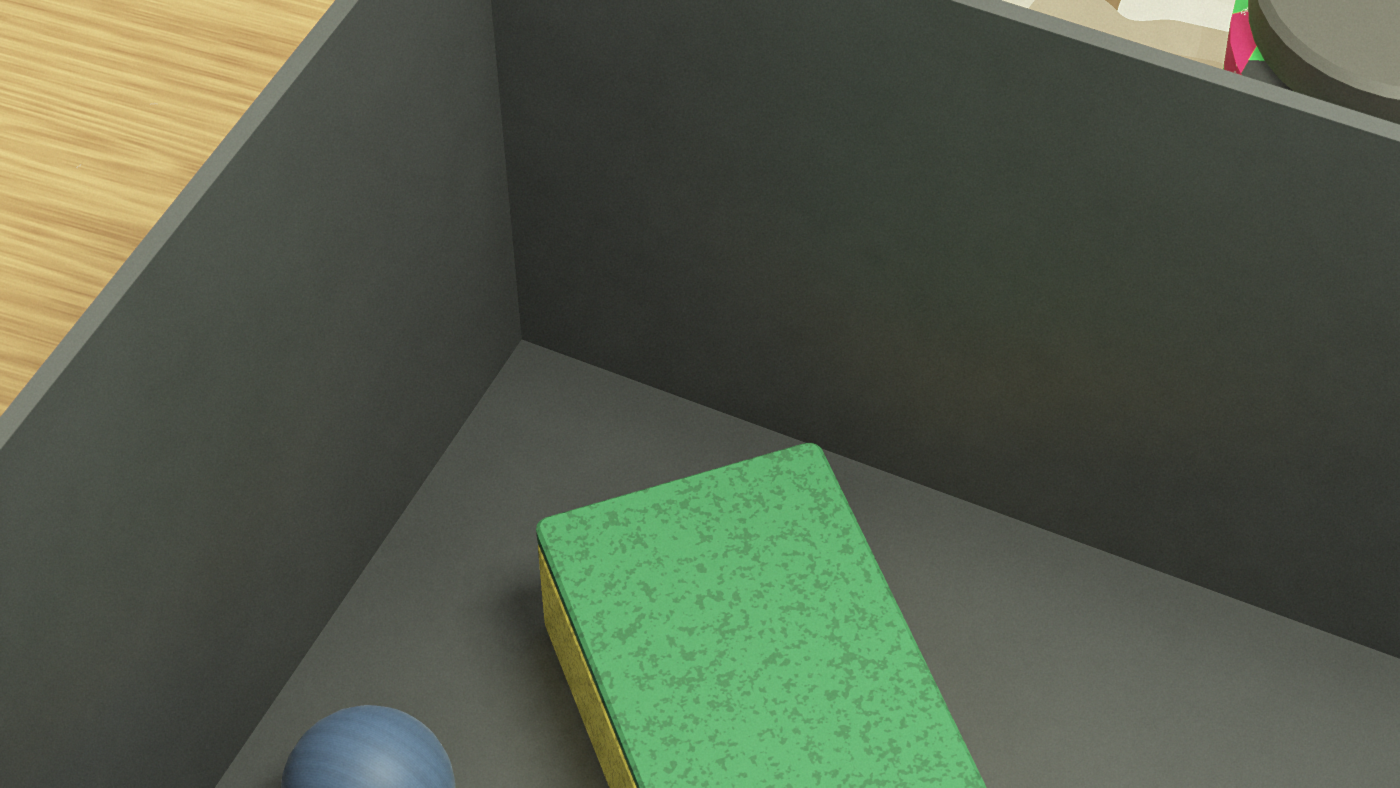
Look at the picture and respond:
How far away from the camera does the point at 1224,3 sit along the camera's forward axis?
2.065m

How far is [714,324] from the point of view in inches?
31.67

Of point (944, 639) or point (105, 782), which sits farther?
point (944, 639)

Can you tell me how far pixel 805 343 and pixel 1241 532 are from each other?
0.379 feet

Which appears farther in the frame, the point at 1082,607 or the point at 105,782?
the point at 1082,607

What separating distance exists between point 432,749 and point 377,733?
0.54 inches

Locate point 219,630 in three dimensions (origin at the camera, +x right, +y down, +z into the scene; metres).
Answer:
(-0.109, 0.054, 0.731)

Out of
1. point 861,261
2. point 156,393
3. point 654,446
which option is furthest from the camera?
point 654,446

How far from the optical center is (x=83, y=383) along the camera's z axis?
24.89 inches

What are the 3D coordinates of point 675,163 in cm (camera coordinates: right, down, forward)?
(-0.6, -5.5, 76.6)

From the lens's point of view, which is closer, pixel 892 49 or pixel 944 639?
pixel 892 49

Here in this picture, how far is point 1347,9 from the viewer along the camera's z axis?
2.394ft

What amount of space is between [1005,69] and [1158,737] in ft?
0.566

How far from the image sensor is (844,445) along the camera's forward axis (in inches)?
32.14

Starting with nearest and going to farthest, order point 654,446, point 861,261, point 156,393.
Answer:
point 156,393, point 861,261, point 654,446

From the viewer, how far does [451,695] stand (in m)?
0.775

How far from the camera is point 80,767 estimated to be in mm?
689

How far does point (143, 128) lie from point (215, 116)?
20 millimetres

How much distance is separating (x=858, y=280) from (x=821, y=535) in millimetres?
62

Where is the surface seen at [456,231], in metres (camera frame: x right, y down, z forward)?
(-0.059, -0.039, 0.781)

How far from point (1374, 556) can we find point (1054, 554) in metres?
0.083

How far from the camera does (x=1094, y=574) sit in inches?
31.28

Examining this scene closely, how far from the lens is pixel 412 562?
80.0 cm
